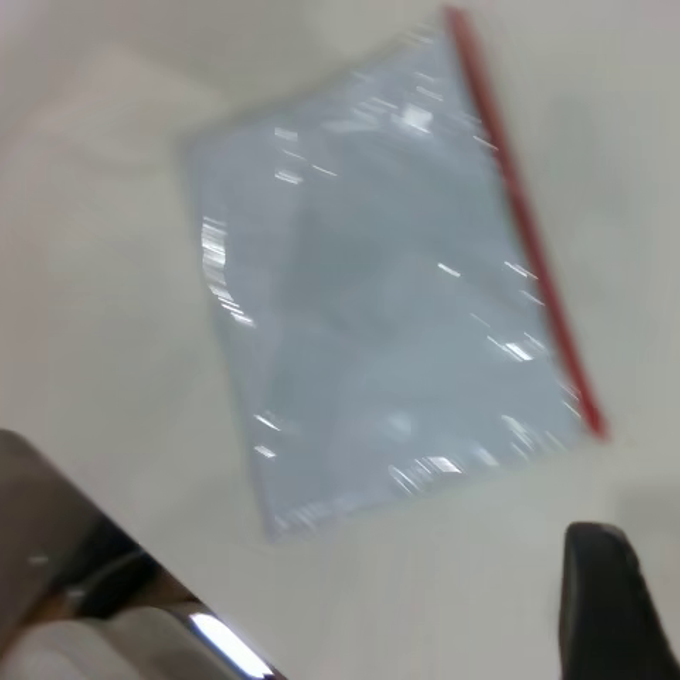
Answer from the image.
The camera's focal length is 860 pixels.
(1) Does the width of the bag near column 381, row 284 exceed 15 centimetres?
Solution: Yes.
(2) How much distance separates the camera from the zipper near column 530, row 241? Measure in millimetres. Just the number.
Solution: 576
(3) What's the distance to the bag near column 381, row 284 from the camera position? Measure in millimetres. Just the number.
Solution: 598
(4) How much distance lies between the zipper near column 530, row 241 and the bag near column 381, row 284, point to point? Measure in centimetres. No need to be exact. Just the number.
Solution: 11
